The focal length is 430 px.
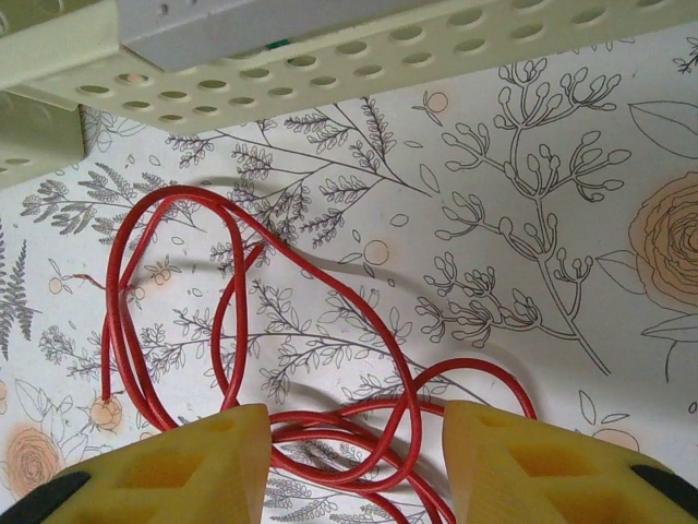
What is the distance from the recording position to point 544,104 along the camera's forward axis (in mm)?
132

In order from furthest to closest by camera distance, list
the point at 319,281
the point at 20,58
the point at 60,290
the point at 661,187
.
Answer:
the point at 60,290, the point at 319,281, the point at 661,187, the point at 20,58

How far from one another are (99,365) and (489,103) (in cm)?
19.5

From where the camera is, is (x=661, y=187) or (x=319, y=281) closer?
(x=661, y=187)

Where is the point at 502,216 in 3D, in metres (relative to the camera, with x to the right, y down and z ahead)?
(0.048, -0.014, 0.136)

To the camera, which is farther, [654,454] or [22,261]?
[22,261]

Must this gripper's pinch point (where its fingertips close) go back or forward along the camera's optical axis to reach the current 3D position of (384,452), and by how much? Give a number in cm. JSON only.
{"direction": "forward", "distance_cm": 4.5}

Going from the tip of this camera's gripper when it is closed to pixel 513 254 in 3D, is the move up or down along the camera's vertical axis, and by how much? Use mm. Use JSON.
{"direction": "up", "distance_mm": 38}

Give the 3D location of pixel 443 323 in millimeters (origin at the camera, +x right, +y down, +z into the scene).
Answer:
(30, 21, 142)

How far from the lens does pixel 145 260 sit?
184 millimetres

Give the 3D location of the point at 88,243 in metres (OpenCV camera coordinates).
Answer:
(-0.121, -0.008, 0.195)

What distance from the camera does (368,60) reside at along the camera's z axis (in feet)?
0.402

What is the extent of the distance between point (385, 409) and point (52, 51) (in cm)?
13.4

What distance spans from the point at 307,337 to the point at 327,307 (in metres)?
0.014

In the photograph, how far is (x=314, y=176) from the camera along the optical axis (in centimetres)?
15.8

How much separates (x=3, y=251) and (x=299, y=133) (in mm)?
172

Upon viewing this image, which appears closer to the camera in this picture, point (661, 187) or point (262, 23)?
point (262, 23)

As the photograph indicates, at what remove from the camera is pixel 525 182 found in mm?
134

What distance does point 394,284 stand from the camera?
148 millimetres

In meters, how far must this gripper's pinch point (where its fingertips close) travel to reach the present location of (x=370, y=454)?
0.055

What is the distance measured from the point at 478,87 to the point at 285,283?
96mm

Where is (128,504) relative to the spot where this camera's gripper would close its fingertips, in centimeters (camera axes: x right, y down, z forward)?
(-3.2, -0.2, -3.5)

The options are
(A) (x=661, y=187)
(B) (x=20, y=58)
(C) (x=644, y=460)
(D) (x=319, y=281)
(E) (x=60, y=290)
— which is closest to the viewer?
(C) (x=644, y=460)

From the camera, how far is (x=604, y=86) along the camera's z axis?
0.127m

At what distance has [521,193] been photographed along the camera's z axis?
134 millimetres

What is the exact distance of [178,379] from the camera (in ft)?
0.582

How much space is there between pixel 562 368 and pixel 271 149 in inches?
4.99
